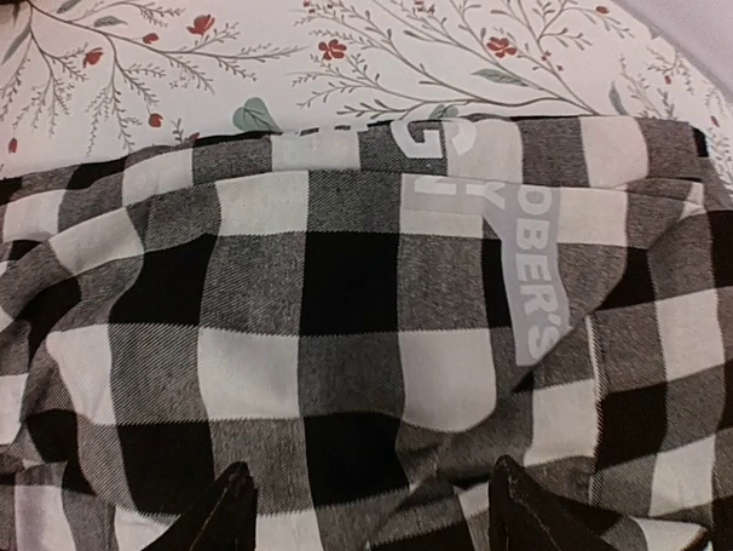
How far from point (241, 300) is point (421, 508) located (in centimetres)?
10.4

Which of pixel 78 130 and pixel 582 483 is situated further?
pixel 78 130

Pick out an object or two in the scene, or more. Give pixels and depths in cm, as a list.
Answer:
- grey lettered label [527, 283]: 16.1 cm

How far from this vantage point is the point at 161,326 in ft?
0.436

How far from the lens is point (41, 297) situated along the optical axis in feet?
0.478

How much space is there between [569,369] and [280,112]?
6.91 inches

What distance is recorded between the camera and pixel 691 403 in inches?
6.01

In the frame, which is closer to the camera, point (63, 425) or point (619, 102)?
point (63, 425)

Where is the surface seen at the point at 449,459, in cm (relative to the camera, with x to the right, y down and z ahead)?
(3.2, 7.2, 14.8)

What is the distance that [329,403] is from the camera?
0.468 feet

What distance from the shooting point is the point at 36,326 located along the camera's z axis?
0.145 metres

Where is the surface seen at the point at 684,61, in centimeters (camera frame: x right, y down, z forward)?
(21.6, -14.4, 19.5)

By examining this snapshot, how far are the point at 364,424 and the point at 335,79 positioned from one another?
15.6cm

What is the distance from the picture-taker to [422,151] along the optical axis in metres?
0.161

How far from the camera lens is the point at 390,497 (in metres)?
0.139

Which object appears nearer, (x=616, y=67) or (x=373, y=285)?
(x=373, y=285)

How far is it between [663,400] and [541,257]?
9.6 centimetres

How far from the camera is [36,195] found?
0.511 feet
